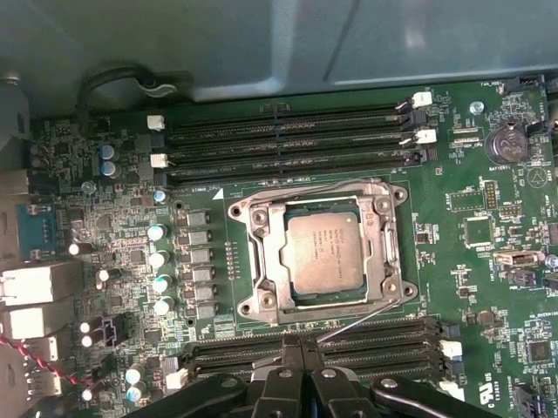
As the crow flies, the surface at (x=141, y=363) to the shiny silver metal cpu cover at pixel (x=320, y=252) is 0.119 m.
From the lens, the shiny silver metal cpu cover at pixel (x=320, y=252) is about 0.189 m away.
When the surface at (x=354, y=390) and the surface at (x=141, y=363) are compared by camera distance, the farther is the surface at (x=141, y=363).
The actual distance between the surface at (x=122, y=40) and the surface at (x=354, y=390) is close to 0.150 m.
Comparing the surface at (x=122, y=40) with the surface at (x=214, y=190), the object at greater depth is the surface at (x=214, y=190).
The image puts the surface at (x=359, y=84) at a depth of 0.196 m.
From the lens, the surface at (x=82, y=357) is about 0.191 m away.
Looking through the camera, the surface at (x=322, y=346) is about 0.192 m away.
